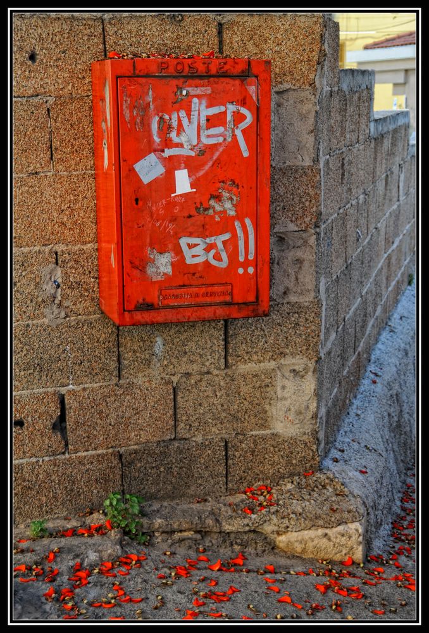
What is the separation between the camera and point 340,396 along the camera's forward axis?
5055mm

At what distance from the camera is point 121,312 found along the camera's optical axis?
134 inches

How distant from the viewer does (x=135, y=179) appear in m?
3.32

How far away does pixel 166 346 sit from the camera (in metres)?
3.85

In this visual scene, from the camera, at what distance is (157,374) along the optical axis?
152 inches

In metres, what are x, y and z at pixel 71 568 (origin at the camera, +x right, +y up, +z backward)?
(-0.70, -1.23, -3.59)

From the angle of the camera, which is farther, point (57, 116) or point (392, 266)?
point (392, 266)

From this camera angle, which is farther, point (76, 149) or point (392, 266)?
point (392, 266)

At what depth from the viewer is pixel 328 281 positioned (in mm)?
4473

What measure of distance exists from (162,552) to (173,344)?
3.53 feet

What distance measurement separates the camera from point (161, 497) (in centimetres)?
402

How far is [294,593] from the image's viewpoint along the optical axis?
143 inches

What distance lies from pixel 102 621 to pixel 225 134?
89.2 inches

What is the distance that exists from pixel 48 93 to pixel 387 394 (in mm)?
3934

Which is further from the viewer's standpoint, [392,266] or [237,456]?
[392,266]

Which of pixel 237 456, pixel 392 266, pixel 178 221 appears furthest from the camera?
pixel 392 266

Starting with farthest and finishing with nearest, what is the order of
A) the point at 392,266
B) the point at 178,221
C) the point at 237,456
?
the point at 392,266 → the point at 237,456 → the point at 178,221

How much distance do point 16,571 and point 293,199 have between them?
2.32 m

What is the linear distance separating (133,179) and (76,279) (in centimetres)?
67

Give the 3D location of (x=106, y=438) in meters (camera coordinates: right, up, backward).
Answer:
(-0.57, -0.64, -3.87)

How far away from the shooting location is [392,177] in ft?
25.1

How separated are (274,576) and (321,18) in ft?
9.32

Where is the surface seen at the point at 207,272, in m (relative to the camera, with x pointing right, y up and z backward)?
(-0.03, 0.21, -3.51)
